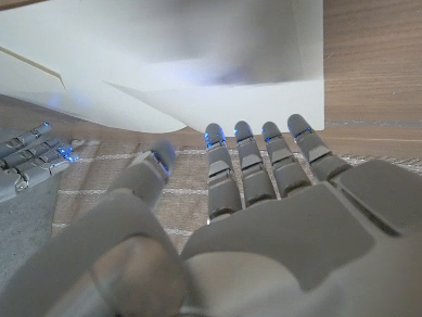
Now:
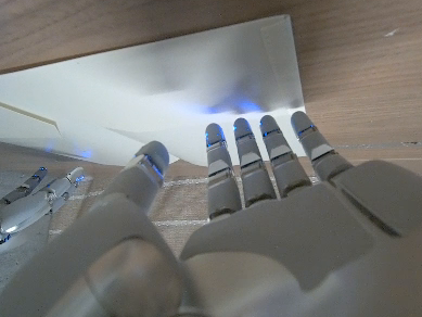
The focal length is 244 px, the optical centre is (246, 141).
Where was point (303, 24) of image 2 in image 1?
out of view
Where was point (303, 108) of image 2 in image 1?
[321, 75]
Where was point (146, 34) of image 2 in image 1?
out of view
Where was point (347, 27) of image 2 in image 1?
out of view
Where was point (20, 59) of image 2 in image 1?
out of view
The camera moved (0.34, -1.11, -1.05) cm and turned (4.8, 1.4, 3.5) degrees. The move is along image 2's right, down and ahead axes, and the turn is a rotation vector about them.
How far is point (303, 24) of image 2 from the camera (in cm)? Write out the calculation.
Match in image 1: out of view, so can't triangulate
Depth by eye ≈ 11.6 cm
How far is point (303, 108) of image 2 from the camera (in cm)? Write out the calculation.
Match in image 1: (321, 75)
Lens distortion: small, but non-square pixels can throw off triangulation
Depth by eye ≈ 20.6 cm
